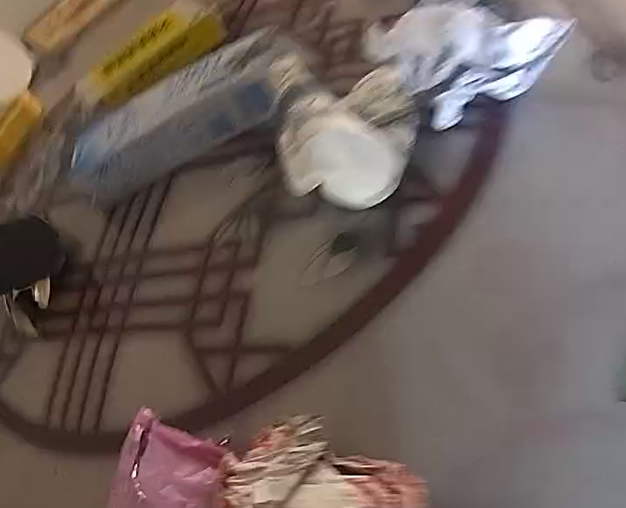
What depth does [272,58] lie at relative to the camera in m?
0.301

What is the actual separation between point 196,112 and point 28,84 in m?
0.420

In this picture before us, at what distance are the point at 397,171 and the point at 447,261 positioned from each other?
0.047 m

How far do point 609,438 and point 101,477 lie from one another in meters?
0.229

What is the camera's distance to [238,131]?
32.9 centimetres

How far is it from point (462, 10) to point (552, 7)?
0.110 metres

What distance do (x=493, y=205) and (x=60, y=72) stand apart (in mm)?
530

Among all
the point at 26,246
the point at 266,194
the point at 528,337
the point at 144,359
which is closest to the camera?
the point at 26,246

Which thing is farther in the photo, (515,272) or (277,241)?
(277,241)

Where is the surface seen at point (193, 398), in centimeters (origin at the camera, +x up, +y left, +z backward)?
(-6.4, 5.6, -23.9)

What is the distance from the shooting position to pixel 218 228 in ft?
0.960

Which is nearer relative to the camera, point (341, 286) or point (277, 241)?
point (341, 286)

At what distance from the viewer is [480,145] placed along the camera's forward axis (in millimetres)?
260

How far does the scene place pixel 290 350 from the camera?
23.2 cm

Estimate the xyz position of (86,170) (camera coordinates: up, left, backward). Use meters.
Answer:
(0.059, 0.142, -0.320)

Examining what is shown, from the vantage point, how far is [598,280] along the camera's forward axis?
198 mm

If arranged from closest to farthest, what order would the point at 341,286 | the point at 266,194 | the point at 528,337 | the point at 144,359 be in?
1. the point at 528,337
2. the point at 341,286
3. the point at 144,359
4. the point at 266,194

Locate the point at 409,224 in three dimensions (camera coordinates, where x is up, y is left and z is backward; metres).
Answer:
(0.014, -0.044, -0.247)

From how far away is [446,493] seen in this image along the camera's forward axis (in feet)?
0.574

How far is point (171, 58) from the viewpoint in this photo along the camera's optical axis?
39.9cm

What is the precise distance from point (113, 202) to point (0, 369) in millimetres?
133

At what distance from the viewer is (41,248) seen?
0.138 metres

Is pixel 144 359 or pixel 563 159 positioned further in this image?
pixel 144 359
